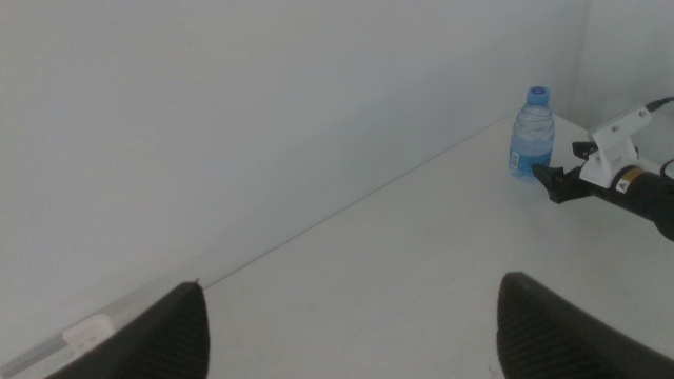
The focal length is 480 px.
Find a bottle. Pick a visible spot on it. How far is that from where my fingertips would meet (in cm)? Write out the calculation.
Where the fingertips would meet: pixel (357, 306), depth ≈ 11.9 cm
Bottle: pixel (532, 131), depth ≈ 74.6 cm
Forward = object depth - fingertip depth = 74.6 - 11.9 = 62.7 cm
Right of the fingertips ≈ 29.3 cm
Down from the fingertips ≈ -12.4 cm
Distance = sqrt(forward^2 + right^2 + down^2) = sqrt(62.7^2 + 29.3^2 + (-12.4)^2) = 70.3 cm
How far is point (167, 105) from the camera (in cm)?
55.9
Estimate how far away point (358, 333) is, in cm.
66.2
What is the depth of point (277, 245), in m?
0.800
